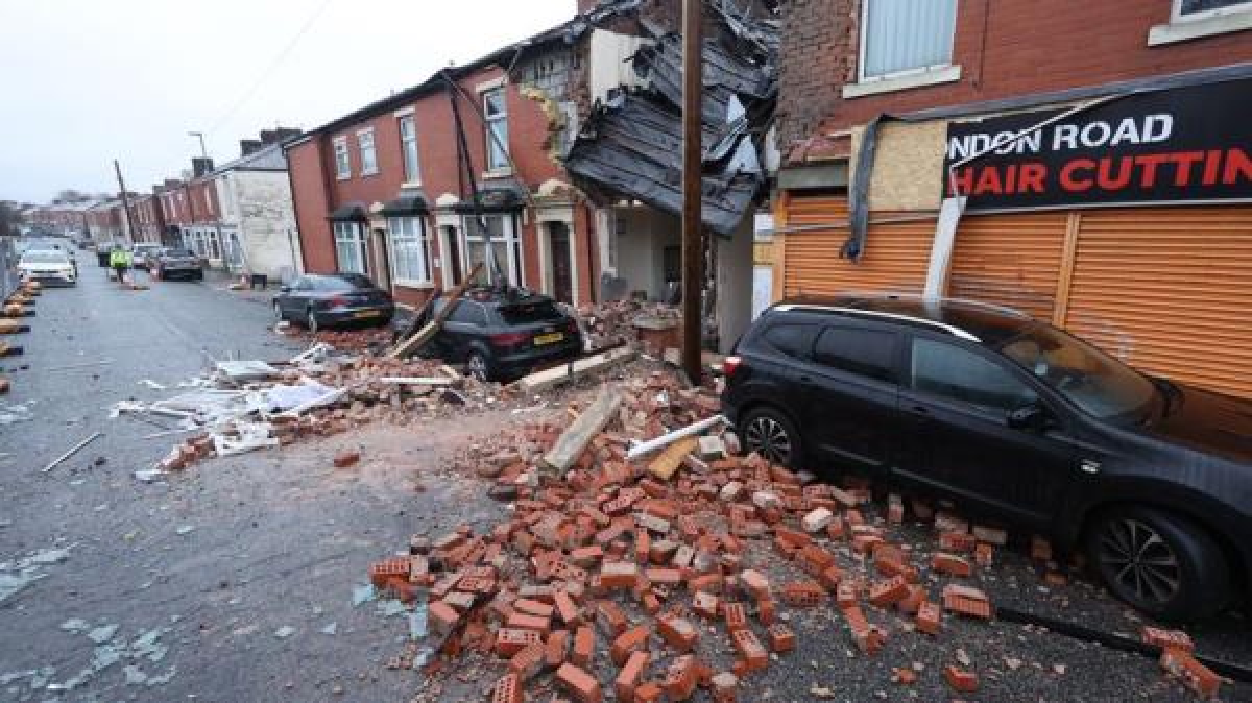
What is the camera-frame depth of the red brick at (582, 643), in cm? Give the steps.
Opposite edges: (587, 624), (579, 665)
Physical span across the view ≈ 23.1 cm
Span in the image = √((587 - 579)² + (665 - 624)²) = 42 px
Focal length ≈ 600 px
Depth = focal length × physical span / span in the image = 600 × 23.1 / 42 = 330.0 cm
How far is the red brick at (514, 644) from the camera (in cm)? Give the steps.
Opposite edges: (495, 636), (541, 641)
Physical span across the view ≈ 25.8 cm
Span in the image = √((541 - 495)² + (641 - 636)²) = 46 px
Depth = focal length × physical span / span in the image = 600 × 25.8 / 46 = 336.5 cm
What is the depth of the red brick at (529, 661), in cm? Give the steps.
Opposite edges: (529, 644), (529, 680)
Physical span across the view ≈ 19.2 cm
Span in the image = 680 - 644 = 36 px
Depth = focal length × physical span / span in the image = 600 × 19.2 / 36 = 320.0 cm
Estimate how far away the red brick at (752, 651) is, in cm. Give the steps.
Opposite edges: (735, 630), (763, 668)
Physical span across the view ≈ 26.9 cm
Span in the image = √((763 - 735)² + (668 - 630)²) = 47 px
Depth = focal length × physical span / span in the image = 600 × 26.9 / 47 = 343.4 cm
